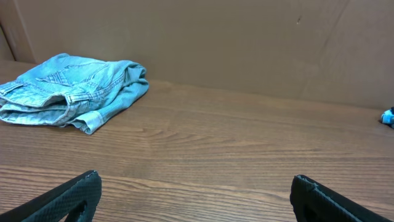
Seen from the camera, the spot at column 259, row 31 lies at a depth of 52.8 centimetres.
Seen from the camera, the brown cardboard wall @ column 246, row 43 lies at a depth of 54.6 centimetres.
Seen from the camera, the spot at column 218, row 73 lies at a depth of 59.9 centimetres.
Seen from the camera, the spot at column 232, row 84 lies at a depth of 61.7 centimetres.
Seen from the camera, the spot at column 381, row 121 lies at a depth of 58.2 centimetres.
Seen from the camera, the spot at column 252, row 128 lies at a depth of 45.6 centimetres.
